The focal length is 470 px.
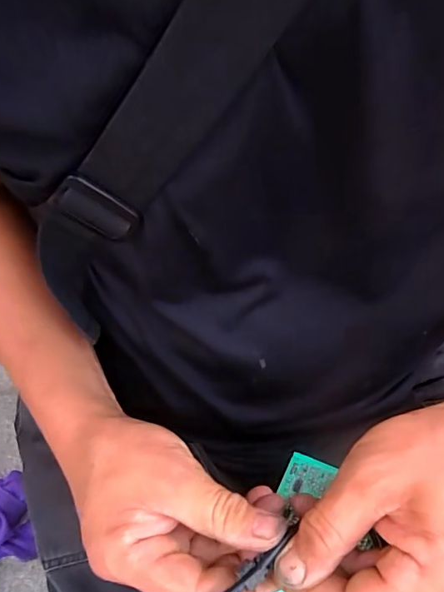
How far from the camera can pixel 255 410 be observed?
0.30 metres

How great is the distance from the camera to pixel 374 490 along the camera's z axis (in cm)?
19.7

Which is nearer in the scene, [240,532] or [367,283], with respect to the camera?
[240,532]

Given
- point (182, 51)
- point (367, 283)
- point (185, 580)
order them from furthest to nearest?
point (367, 283), point (185, 580), point (182, 51)

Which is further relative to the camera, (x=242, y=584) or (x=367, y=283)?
(x=367, y=283)

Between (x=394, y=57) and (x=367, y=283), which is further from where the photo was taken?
(x=367, y=283)

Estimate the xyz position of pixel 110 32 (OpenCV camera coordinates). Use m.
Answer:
(-0.036, -0.080, 0.189)

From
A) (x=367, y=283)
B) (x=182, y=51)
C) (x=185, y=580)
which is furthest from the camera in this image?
(x=367, y=283)

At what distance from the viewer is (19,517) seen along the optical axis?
687mm

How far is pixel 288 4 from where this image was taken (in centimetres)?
18.1

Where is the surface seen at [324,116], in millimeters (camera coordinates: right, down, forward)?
(39, -61, 205)

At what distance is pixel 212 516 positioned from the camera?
224mm

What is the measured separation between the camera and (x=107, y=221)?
0.25 metres

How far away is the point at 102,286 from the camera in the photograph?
0.30 meters

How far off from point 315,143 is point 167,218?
72 mm

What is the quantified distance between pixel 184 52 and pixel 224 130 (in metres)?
0.03

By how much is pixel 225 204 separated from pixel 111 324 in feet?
0.42

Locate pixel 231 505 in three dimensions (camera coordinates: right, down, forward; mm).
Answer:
(6, 110, 227)

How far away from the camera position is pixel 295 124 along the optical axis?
0.681 feet

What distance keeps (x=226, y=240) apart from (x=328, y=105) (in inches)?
2.72

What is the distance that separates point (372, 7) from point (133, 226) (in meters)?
0.13

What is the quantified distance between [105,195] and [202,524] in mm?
165

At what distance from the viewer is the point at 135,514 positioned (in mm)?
224
